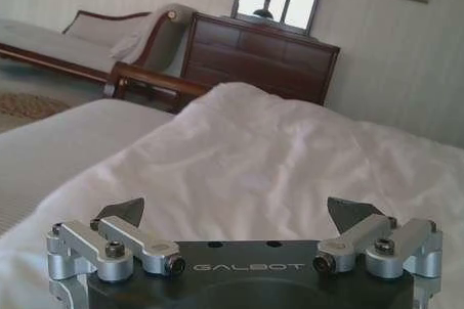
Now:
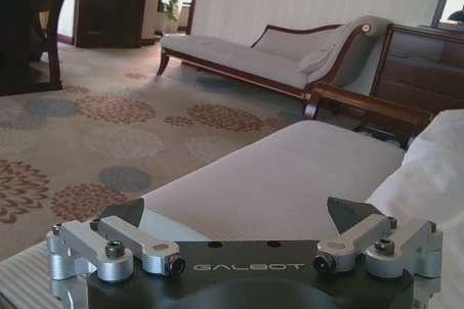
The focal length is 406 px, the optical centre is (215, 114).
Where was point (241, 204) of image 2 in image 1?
[5, 177]
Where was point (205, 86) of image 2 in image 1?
[9, 74]
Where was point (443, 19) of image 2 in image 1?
[240, 11]
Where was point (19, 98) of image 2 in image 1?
out of view
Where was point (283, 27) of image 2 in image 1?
[95, 13]
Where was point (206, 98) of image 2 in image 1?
[9, 87]
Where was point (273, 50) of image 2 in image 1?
[86, 36]
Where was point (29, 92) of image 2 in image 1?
out of view
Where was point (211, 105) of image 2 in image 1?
[14, 94]
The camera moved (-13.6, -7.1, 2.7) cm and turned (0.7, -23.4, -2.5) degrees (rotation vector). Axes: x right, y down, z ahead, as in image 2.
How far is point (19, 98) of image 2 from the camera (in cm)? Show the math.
Same point in image 1: out of view, so can't triangulate
Estimated depth ~ 257.9 cm
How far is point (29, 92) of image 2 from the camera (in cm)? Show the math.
Same point in image 1: out of view, so can't triangulate
Estimated depth ~ 269.1 cm
